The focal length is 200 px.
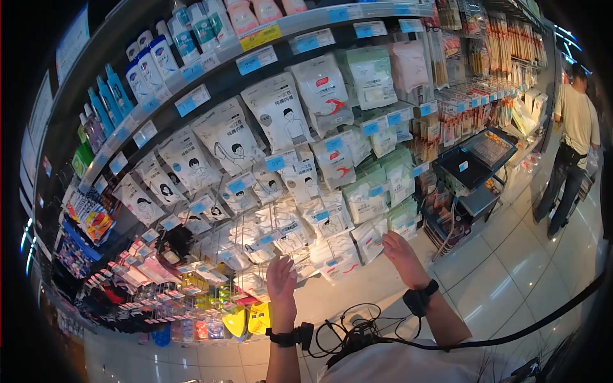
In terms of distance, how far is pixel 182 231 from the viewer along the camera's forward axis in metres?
0.773

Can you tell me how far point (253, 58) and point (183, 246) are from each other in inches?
34.93

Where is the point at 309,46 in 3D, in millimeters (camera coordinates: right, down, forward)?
(-16, -314, 327)

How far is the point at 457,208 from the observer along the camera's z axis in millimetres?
1073

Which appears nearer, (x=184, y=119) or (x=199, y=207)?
(x=199, y=207)

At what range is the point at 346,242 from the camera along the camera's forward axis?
3.372ft

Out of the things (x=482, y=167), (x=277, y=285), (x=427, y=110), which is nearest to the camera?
(x=277, y=285)

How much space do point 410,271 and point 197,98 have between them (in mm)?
587

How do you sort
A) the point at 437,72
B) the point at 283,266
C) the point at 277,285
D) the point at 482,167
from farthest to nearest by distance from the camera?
1. the point at 482,167
2. the point at 437,72
3. the point at 283,266
4. the point at 277,285

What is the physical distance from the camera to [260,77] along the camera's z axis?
685 mm

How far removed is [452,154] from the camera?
3.071 ft

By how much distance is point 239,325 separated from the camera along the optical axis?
1142 mm

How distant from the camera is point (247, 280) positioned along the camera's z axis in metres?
1.007

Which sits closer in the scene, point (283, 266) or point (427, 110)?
point (283, 266)

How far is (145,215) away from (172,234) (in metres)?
0.282

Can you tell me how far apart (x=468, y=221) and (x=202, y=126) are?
1511 mm

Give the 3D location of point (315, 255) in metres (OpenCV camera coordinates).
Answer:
(-0.010, 0.318, 1.009)

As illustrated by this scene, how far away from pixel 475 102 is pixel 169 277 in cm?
160.9

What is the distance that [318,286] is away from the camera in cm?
124.7

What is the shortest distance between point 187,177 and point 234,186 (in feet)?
0.608

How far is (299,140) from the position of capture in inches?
20.55

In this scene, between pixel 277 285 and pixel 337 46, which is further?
pixel 337 46

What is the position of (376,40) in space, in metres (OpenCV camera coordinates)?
(0.249, -0.649, 0.605)
